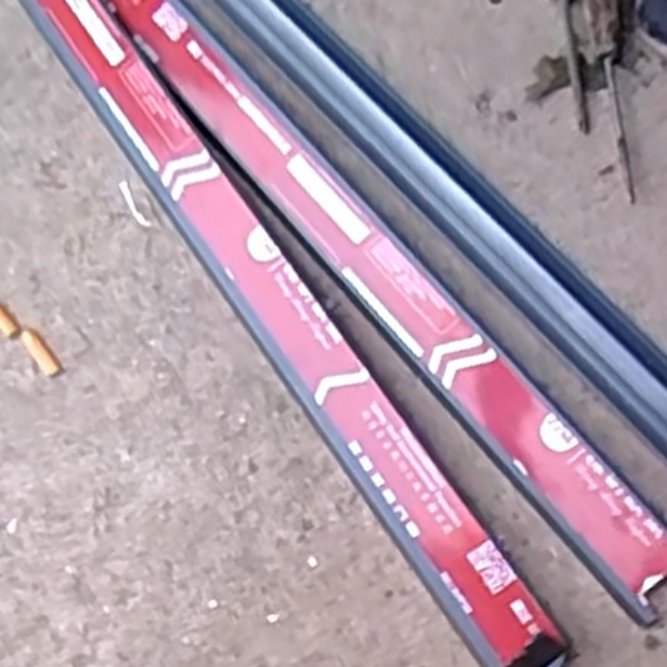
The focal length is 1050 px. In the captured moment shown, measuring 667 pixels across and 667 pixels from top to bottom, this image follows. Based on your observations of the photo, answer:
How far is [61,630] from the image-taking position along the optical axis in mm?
570

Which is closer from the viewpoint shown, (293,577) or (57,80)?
(293,577)

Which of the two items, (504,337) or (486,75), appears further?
(486,75)

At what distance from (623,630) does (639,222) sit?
248 millimetres

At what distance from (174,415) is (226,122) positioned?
0.192 m

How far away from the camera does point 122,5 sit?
715 millimetres

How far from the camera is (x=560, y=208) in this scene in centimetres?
65.9

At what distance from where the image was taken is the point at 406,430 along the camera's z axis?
585 mm

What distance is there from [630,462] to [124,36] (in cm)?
41.4

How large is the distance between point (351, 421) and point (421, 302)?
0.268ft

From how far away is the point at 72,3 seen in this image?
0.712 m

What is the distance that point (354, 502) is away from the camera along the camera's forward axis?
1.943 feet

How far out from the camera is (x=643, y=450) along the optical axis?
596mm

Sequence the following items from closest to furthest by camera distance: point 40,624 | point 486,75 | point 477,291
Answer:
point 40,624 → point 477,291 → point 486,75

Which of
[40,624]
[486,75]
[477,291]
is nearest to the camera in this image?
[40,624]

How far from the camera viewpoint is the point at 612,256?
64.4 centimetres

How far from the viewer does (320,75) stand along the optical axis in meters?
0.700

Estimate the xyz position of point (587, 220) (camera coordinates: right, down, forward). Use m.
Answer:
(0.156, -0.069, 0.654)

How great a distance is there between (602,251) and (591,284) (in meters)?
0.023

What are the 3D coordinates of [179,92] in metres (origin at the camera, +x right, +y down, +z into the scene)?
(-0.099, -0.153, 0.681)

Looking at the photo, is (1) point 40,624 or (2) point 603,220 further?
(2) point 603,220

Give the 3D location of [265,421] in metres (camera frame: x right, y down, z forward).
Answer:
(-0.040, 0.052, 0.612)

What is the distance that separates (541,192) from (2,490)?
14.70 inches
